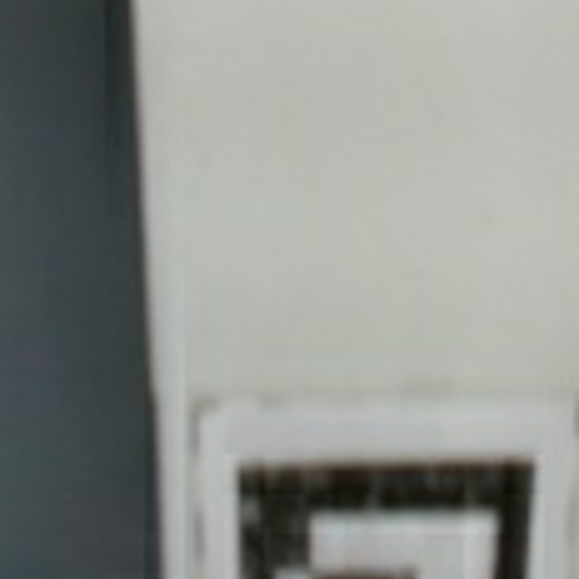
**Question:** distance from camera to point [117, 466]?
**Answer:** Approximately 14.2 cm.

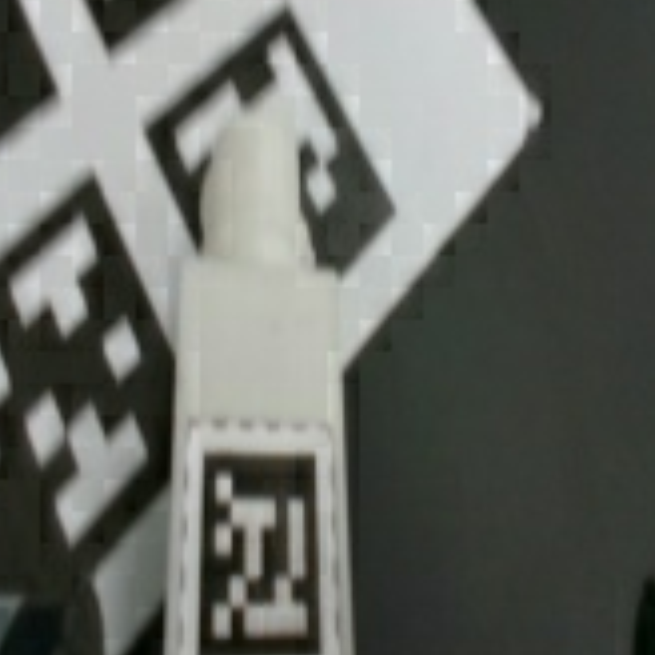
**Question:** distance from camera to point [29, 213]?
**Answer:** Approximately 14.7 cm.

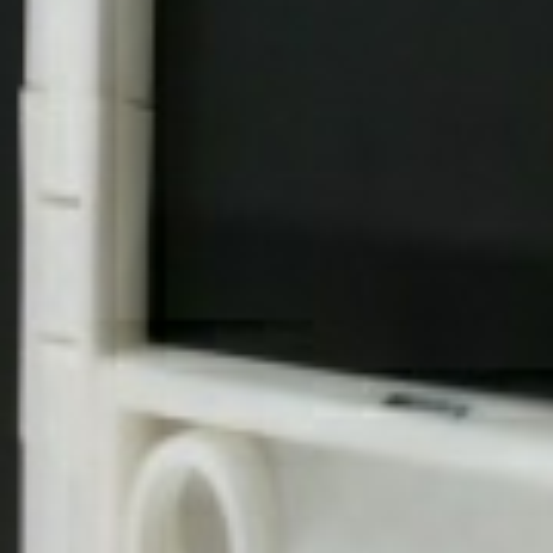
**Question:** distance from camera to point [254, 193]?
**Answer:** Approximately 26.4 cm.

